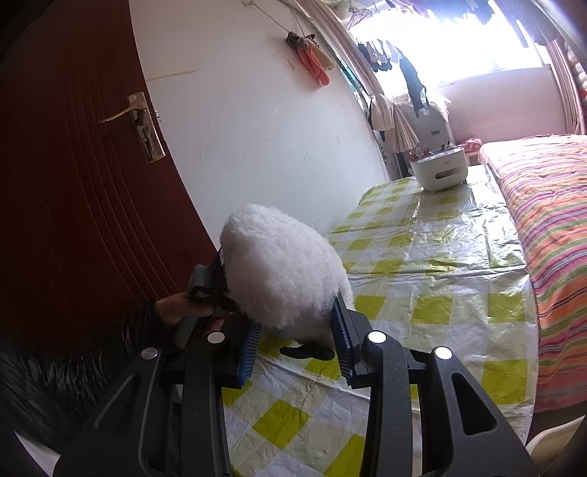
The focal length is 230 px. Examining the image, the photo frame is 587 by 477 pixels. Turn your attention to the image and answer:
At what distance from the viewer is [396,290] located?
0.342 m

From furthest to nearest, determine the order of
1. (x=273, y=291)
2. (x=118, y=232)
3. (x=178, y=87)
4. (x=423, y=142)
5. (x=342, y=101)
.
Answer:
1. (x=423, y=142)
2. (x=342, y=101)
3. (x=178, y=87)
4. (x=118, y=232)
5. (x=273, y=291)

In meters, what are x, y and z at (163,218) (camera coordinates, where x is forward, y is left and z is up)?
(0.426, 0.285, 0.048)

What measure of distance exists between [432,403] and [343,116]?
4.926 ft

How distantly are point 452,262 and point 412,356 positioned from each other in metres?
0.349

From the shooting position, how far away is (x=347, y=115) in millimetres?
1308

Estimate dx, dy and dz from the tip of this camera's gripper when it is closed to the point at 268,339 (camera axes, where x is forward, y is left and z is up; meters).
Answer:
(0.235, 0.048, -0.135)

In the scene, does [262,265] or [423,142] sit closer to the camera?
[262,265]

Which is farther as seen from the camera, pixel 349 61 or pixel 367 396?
pixel 349 61

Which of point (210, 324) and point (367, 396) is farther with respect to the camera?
point (210, 324)

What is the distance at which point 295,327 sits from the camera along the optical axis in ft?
0.294

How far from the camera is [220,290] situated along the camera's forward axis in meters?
0.270

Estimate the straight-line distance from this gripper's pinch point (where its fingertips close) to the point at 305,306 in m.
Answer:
0.044

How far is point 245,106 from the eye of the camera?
2.556ft

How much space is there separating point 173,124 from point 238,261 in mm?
733

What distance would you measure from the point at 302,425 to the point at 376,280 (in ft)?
0.927

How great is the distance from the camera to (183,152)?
613 mm

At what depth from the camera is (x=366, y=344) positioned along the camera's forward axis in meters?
0.070

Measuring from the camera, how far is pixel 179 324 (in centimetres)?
29.1

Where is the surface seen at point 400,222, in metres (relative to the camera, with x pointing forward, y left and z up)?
(0.572, -0.289, 0.049)

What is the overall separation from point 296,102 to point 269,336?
3.456 feet

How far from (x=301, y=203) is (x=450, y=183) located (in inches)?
23.61

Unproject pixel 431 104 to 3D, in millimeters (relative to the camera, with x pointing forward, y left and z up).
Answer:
(1421, -1185, 1179)

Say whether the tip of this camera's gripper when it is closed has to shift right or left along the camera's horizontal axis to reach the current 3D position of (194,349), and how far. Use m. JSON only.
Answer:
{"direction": "left", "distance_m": 0.036}

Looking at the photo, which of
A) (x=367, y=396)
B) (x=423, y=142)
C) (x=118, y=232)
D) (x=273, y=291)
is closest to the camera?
(x=273, y=291)

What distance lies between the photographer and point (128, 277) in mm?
374

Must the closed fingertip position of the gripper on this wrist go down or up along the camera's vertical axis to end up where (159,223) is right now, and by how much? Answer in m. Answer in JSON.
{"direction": "up", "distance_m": 0.073}
